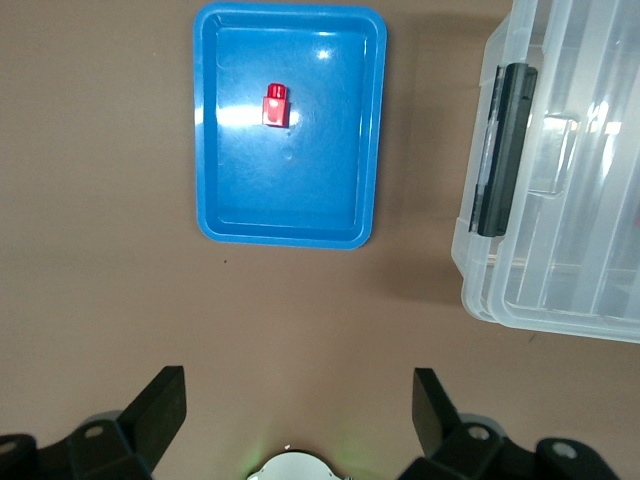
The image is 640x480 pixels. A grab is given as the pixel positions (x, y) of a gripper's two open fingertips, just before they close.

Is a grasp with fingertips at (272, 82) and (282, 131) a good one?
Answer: Yes

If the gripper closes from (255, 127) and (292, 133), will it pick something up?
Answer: No

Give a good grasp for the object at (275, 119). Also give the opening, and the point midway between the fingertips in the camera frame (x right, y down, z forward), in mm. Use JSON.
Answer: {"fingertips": [[258, 103], [296, 109]], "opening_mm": 56, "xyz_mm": [-66, -200, 561]}

